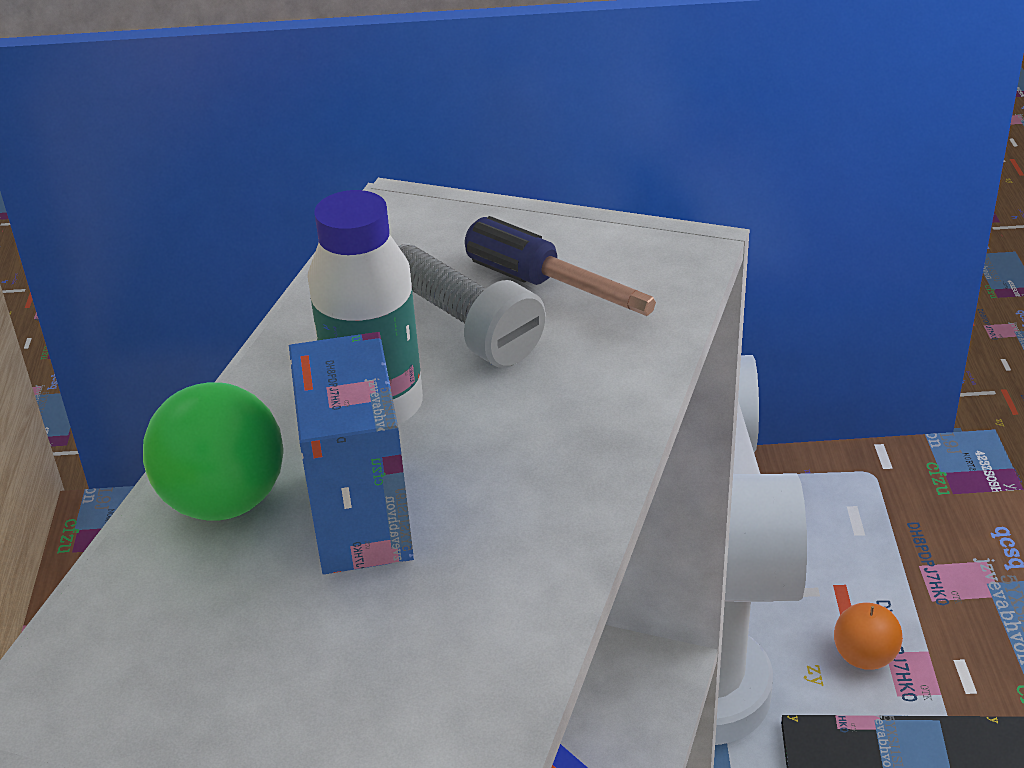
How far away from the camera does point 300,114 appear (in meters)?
1.494

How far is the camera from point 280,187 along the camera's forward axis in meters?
1.545

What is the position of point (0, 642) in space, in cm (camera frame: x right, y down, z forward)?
(-47.5, 24.0, 138.4)

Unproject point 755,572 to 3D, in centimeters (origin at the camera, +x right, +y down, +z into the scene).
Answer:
(17.0, 13.1, 104.0)

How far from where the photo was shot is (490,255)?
0.744 metres

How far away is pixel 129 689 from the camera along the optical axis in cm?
55.4

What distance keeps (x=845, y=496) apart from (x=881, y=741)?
32.2cm

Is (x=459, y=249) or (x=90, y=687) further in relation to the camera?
(x=459, y=249)

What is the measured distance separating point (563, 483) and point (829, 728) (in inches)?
29.86

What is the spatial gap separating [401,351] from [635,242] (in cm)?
18.0

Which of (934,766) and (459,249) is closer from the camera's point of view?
(459,249)

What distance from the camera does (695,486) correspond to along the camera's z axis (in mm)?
885

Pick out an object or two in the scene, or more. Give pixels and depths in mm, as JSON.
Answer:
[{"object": "ball", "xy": [213, 451], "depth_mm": 586}, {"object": "bolt", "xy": [485, 312], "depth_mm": 674}]

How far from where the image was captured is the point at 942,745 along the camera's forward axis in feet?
4.197

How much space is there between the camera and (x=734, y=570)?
40.93 inches

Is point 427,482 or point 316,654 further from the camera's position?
point 427,482

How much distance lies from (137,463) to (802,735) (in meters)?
0.868

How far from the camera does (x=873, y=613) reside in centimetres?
134.1
